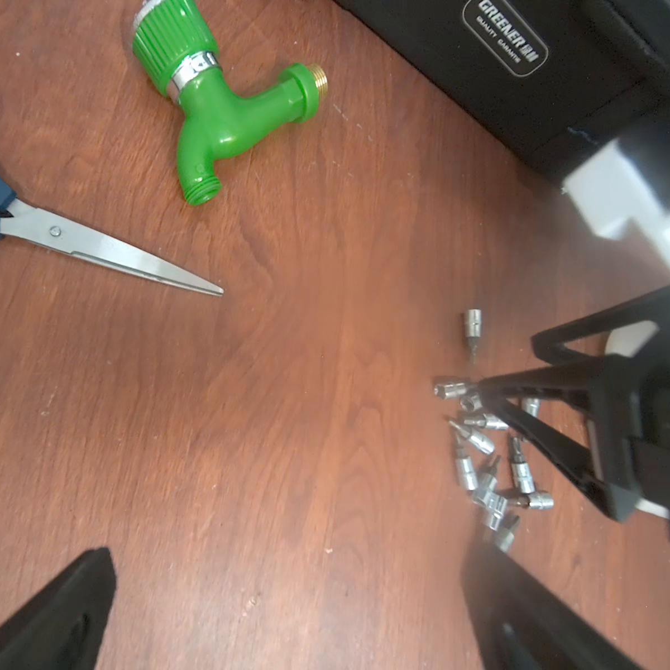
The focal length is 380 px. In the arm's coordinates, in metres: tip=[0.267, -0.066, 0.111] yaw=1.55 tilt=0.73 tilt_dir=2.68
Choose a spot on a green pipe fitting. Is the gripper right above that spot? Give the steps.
Green pipe fitting: pixel (228, 121)
Where the gripper would land: (219, 489)
Gap right in the image ≈ -0.008 m (as if seen from straight overhead; perspective puts the point's pixel right of the landing spot)
Gap up in the image ≈ 0.171 m
Image right, in the arm's axes = (cos(yaw), sin(yaw)) = (cos(1.55), sin(1.55)) = (0.021, 1.000)
Image up, in the arm's axes = (-sin(yaw), cos(yaw)) = (-1.000, 0.021)
Move = gap right × image right + gap up × image up = -0.008 × (0.021, 1.000) + 0.171 × (-1.000, 0.021) = (-0.171, -0.004) m
New position = tip + move = (0.267, -0.066) + (-0.171, -0.004) = (0.096, -0.070) m
Distance to move = √((-0.171)² + (-0.004)²) = 0.171 m
Lined up (within 0.02 m)? 0.171 ≥ 0.02, so no
